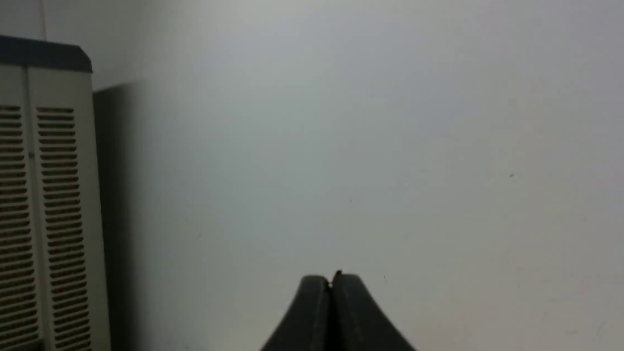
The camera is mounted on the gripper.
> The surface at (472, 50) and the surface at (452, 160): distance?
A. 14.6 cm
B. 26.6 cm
A. 14.6 cm
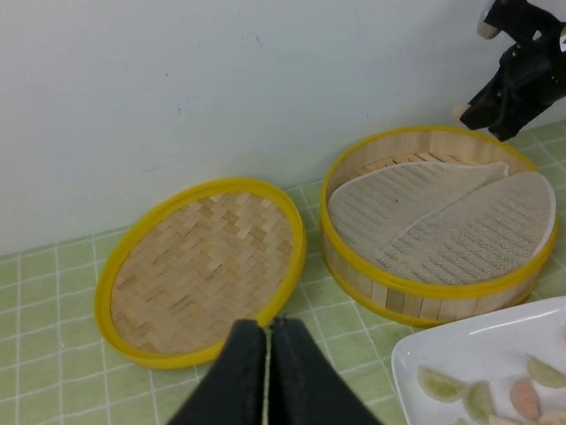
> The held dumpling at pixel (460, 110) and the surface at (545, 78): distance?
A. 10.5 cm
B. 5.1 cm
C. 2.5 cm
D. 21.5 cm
A. 10.5 cm
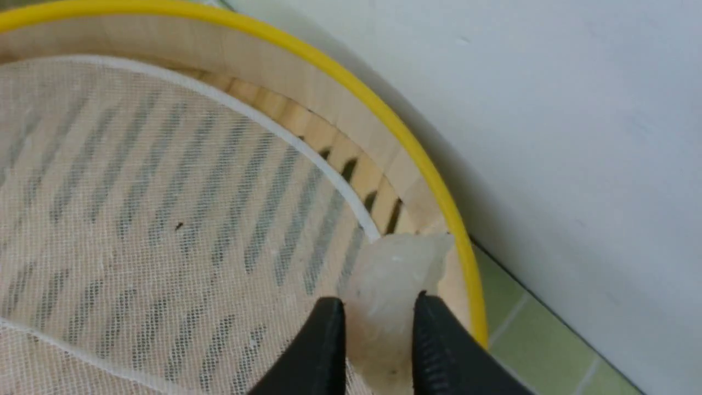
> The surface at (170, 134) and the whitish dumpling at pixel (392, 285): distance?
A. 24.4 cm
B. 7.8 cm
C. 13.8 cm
C. 13.8 cm
